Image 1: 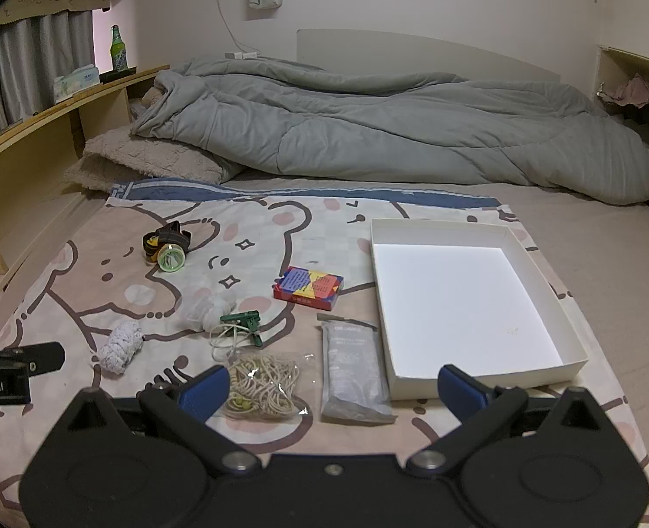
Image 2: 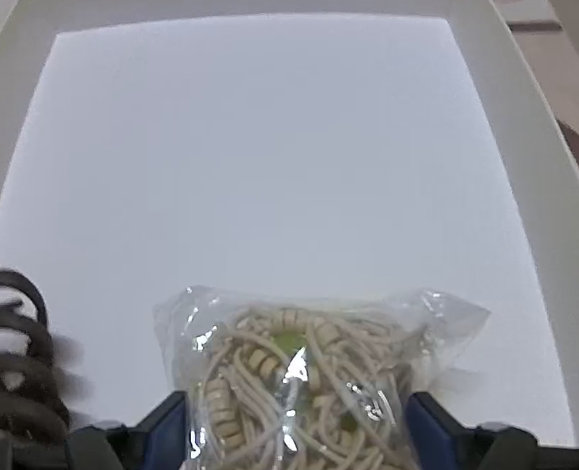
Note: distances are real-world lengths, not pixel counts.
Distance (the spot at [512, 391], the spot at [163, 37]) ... 279 mm
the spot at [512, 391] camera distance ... 202 mm
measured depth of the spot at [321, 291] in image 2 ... 225 mm
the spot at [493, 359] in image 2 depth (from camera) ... 209 mm
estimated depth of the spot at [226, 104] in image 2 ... 283 mm
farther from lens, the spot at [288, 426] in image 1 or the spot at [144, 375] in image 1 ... the spot at [144, 375] in image 1
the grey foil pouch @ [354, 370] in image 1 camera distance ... 349 mm
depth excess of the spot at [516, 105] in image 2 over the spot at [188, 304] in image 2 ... 90 mm
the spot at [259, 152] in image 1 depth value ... 788 mm
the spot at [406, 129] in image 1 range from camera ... 808 mm
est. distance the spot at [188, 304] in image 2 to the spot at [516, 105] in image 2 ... 191 mm
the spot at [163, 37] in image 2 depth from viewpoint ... 315 mm
